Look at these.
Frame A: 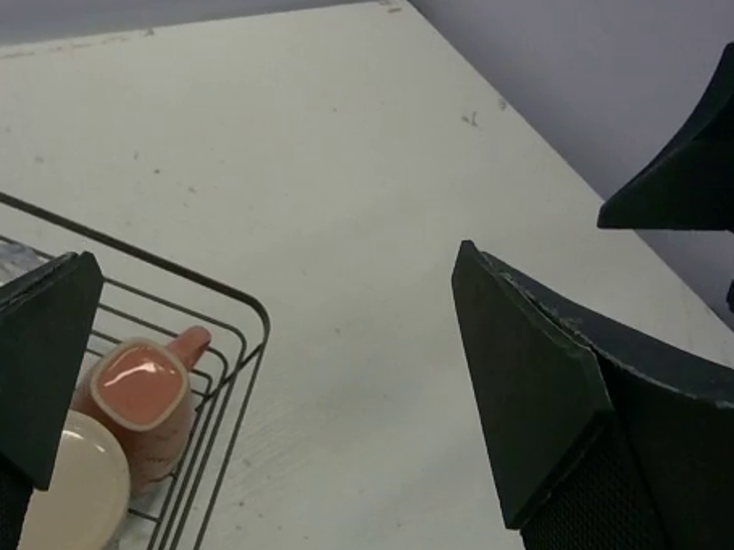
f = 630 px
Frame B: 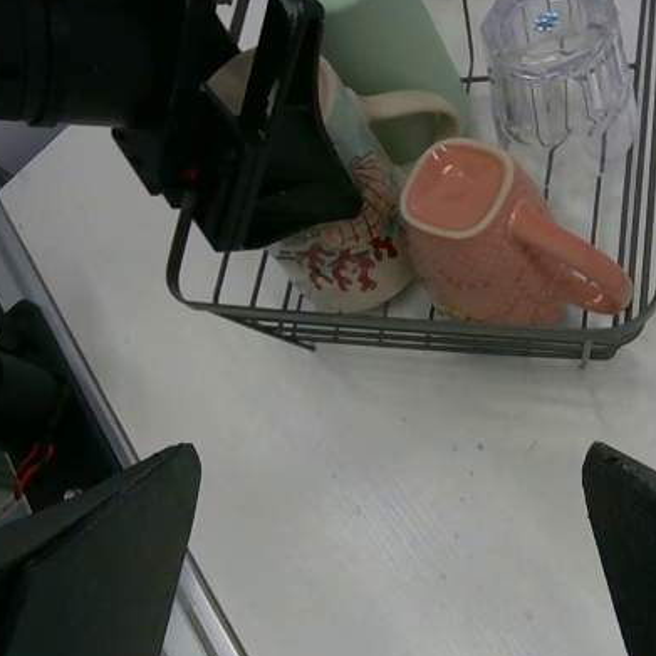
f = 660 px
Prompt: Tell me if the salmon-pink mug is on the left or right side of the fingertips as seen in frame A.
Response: left

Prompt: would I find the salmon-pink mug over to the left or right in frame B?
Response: right

